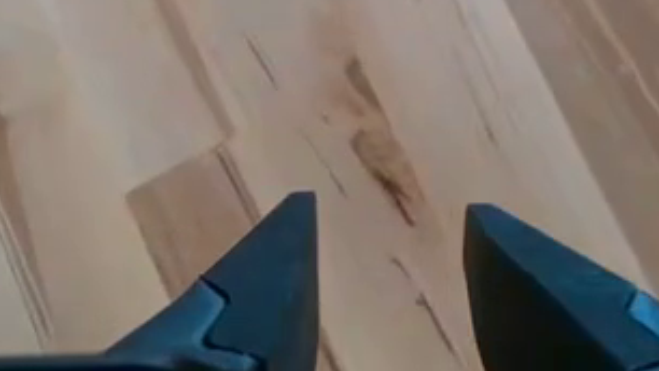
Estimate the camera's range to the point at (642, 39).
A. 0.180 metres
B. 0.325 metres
A. 0.180 metres
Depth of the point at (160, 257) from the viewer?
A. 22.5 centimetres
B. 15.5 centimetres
A. 22.5 centimetres
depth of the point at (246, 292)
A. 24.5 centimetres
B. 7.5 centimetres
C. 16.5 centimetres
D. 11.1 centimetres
B. 7.5 centimetres
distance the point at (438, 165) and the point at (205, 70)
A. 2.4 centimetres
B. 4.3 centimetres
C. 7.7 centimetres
C. 7.7 centimetres
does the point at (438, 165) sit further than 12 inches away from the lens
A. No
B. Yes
A. No
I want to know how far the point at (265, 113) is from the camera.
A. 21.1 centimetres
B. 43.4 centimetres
A. 21.1 centimetres
